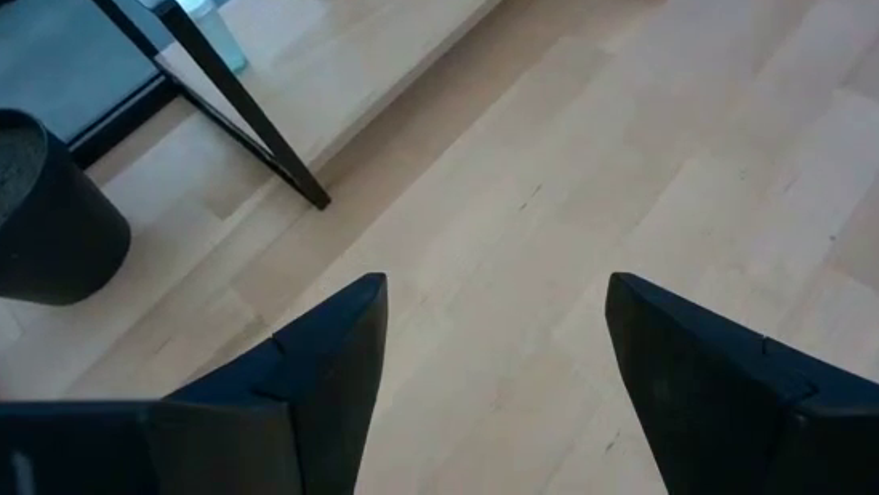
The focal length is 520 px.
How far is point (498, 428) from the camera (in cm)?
28.5
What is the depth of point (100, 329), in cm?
35.9
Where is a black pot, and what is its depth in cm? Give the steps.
Pixel: (47, 257)
Edge pixels: (30, 116), (30, 300)
Span in pixels = 300 - 116 = 184 px
Actual span ≈ 12.1 cm
Distance = focal length × actual span / span in pixels = 520 × 12.1 / 184 = 34.2 cm
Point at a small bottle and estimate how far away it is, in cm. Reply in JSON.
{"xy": [196, 0], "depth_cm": 34.7}
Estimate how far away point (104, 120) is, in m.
0.439
